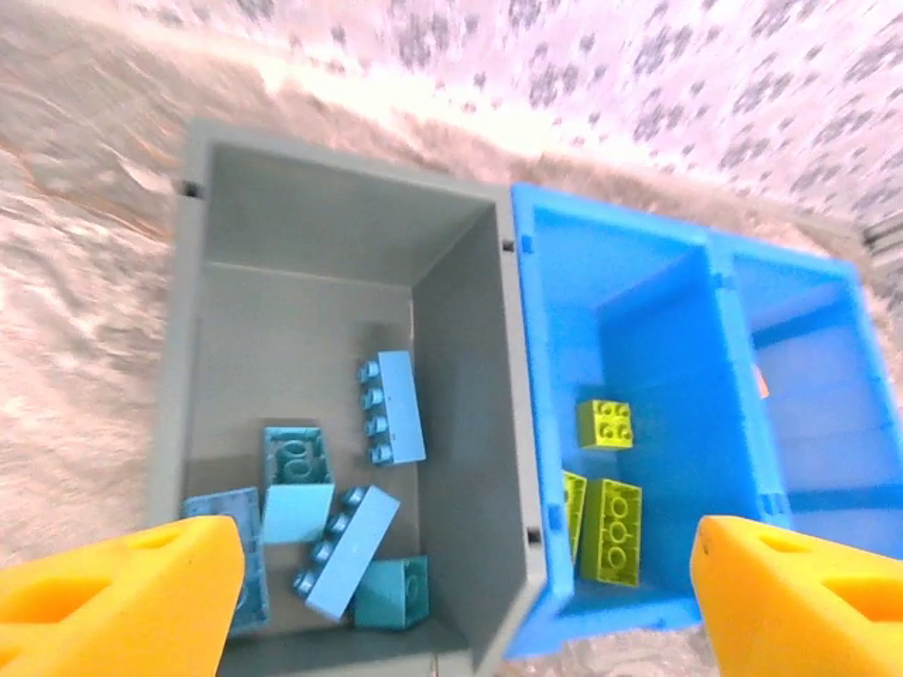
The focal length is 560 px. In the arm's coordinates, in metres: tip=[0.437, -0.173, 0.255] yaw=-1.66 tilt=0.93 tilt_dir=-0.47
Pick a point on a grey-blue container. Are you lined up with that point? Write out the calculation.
Grey-blue container: pixel (511, 423)
Where the gripper would land, going straight down: (270, 559)
Error right in the picture ≈ 0.080 m
Error up in the picture ≈ 0.055 m
Picture right, in the arm's axes = (cos(yaw), sin(yaw)) = (cos(-1.66), sin(-1.66)) = (-0.089, -0.996)
Picture up, in the arm's axes = (-sin(yaw), cos(yaw)) = (0.996, -0.089)
Move = error right × picture right + error up × picture up = 0.080 × (-0.089, -0.996) + 0.055 × (0.996, -0.089) = (0.048, -0.085) m
Goal = tip + move = (0.437, -0.173) + (0.048, -0.085) = (0.485, -0.258) m
Distance to move = √(0.048² + (-0.085)²) = 0.098 m
Lined up (within 0.02 m)? 0.098 ≥ 0.02, so no
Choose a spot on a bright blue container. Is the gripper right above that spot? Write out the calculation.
Bright blue container: pixel (649, 353)
Where the gripper would land, going straight down: (270, 559)
Error right in the picture ≈ 0.230 m
Error up in the picture ≈ 0.135 m
Picture right, in the arm's axes = (cos(yaw), sin(yaw)) = (cos(-1.66), sin(-1.66)) = (-0.089, -0.996)
Picture up, in the arm's axes = (-sin(yaw), cos(yaw)) = (0.996, -0.089)
Move = error right × picture right + error up × picture up = 0.230 × (-0.089, -0.996) + 0.135 × (0.996, -0.089) = (0.114, -0.241) m
Goal = tip + move = (0.437, -0.173) + (0.114, -0.241) = (0.551, -0.414) m
Distance to move = √(0.114² + (-0.241)²) = 0.267 m
Lined up (within 0.02 m)? 0.267 ≥ 0.02, so no
